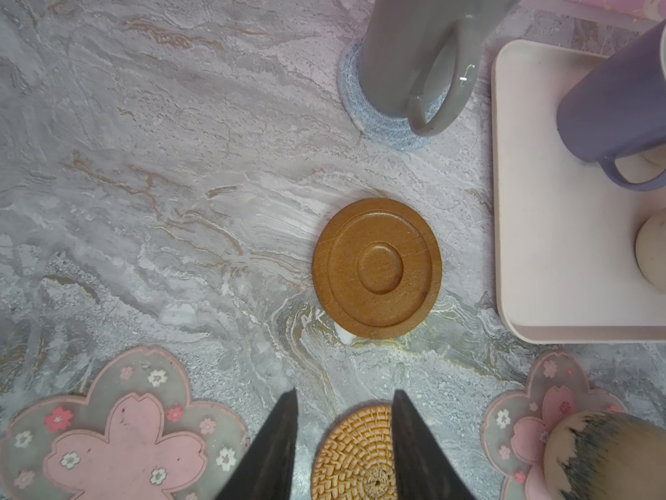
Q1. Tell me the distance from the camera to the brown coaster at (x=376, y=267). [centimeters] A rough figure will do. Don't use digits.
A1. twenty-three centimetres

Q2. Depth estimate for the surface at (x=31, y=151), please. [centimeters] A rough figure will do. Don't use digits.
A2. twenty-one centimetres

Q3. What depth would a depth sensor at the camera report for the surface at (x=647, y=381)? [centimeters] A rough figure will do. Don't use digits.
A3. twenty-seven centimetres

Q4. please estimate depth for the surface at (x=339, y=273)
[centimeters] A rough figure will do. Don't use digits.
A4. twenty-three centimetres

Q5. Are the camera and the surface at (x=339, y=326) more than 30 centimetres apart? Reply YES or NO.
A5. NO

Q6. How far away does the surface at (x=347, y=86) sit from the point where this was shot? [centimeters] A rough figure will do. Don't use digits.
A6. twenty-four centimetres

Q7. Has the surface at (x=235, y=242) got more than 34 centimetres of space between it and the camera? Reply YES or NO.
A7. NO

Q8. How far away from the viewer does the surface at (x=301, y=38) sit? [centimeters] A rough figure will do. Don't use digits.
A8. twenty-five centimetres

